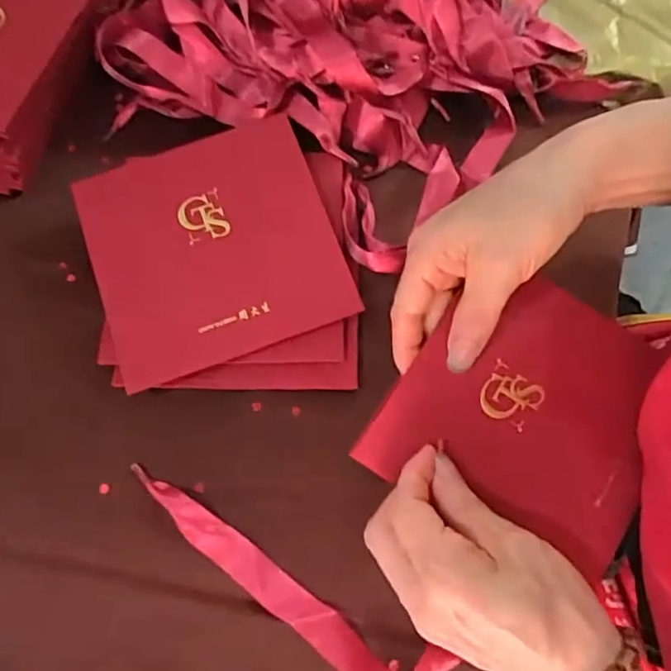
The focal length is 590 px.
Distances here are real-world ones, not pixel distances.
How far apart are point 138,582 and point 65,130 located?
29.1 cm

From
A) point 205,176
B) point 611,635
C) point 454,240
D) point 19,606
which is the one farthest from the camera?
point 205,176

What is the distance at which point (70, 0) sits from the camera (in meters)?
0.397

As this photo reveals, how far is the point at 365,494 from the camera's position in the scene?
331 millimetres

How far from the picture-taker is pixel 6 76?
0.375 meters

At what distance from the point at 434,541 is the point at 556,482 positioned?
0.312 ft

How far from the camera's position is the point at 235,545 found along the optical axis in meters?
0.308

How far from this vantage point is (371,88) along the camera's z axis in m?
0.373

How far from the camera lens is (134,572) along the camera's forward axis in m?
0.311

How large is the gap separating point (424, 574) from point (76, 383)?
22.5 cm

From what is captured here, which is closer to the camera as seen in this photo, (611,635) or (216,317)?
(611,635)

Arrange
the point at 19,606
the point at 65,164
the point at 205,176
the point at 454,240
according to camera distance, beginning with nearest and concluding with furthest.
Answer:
1. the point at 454,240
2. the point at 19,606
3. the point at 205,176
4. the point at 65,164

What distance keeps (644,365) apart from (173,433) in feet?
0.846

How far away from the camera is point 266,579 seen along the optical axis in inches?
11.72

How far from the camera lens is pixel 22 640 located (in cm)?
30.3

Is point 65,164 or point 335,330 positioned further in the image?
point 65,164

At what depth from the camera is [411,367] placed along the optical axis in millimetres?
300

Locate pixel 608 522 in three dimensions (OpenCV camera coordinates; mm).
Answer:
(137, 94, 296)

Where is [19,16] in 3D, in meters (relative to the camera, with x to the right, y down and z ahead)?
(-0.203, -0.205, 0.380)

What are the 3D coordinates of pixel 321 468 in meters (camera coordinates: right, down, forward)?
(-0.008, 0.075, 0.334)

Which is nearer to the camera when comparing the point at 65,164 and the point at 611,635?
the point at 611,635

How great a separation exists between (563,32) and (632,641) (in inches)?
14.97

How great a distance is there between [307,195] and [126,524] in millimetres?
209
